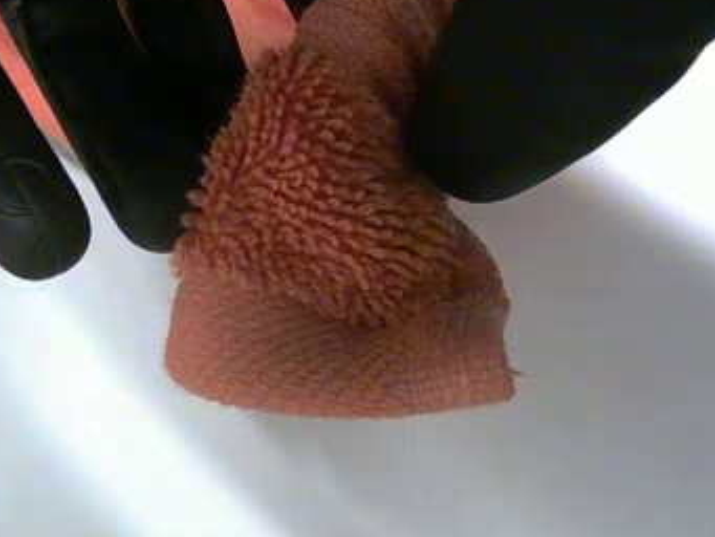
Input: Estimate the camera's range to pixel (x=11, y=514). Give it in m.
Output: I'd estimate 0.25 meters.
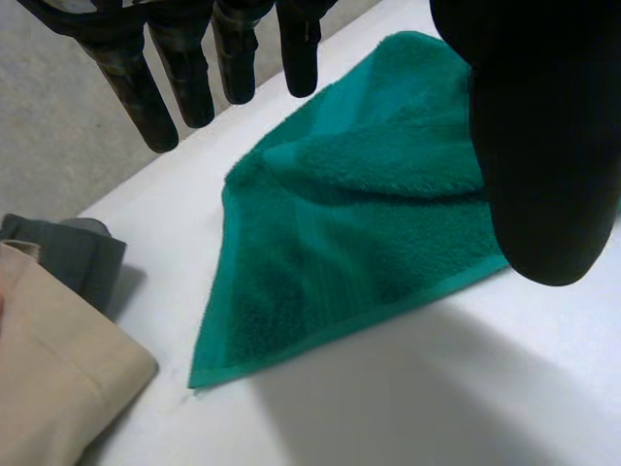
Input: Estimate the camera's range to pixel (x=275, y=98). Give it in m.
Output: I'd estimate 0.60 meters.
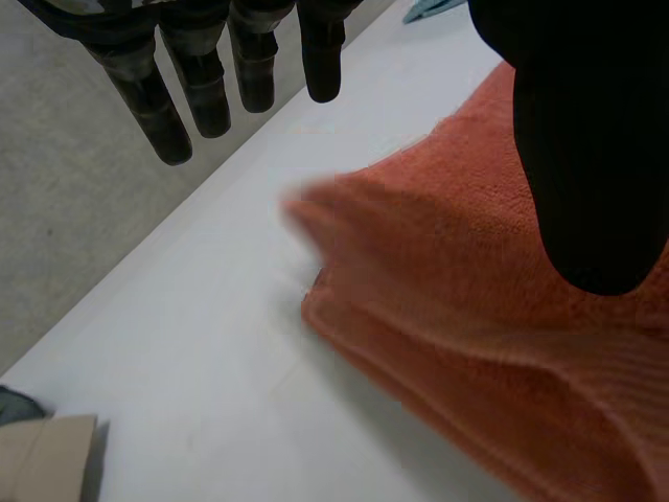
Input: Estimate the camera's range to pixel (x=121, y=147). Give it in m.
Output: I'd estimate 0.62 meters.
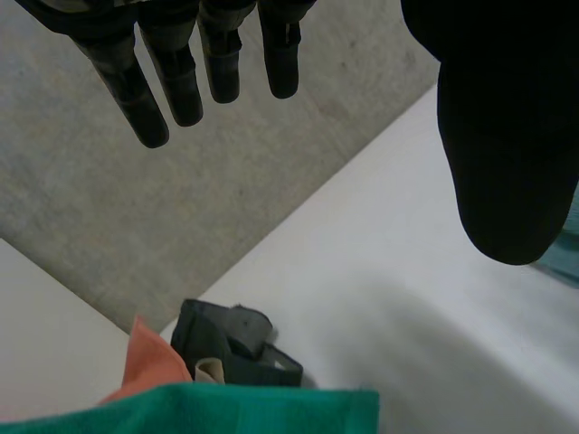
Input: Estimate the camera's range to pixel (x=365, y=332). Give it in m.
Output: I'd estimate 0.32 meters.
